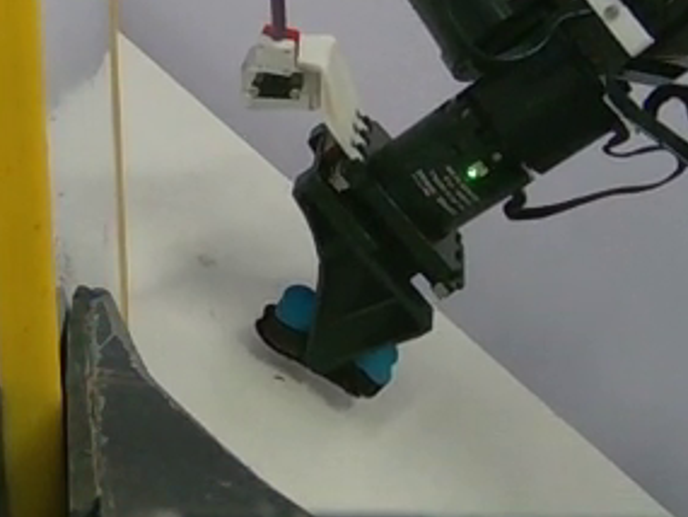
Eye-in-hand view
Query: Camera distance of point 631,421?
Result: 0.796 meters
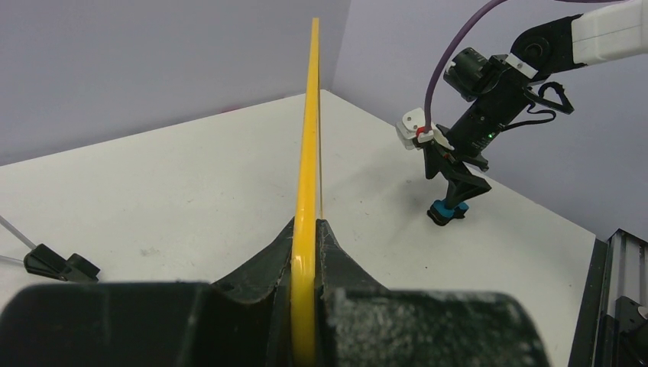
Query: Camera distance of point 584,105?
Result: 0.590 meters
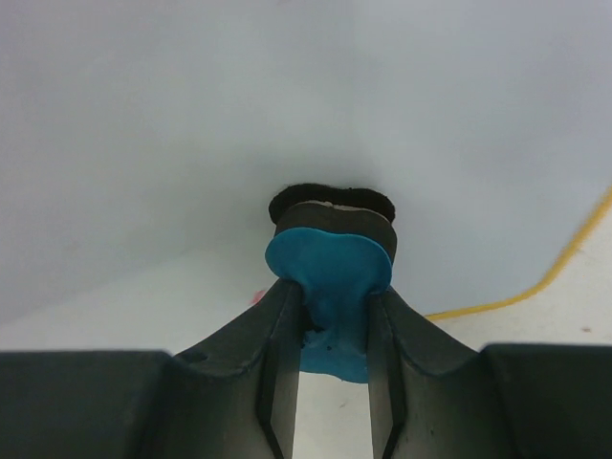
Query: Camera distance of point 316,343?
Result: 0.132 meters
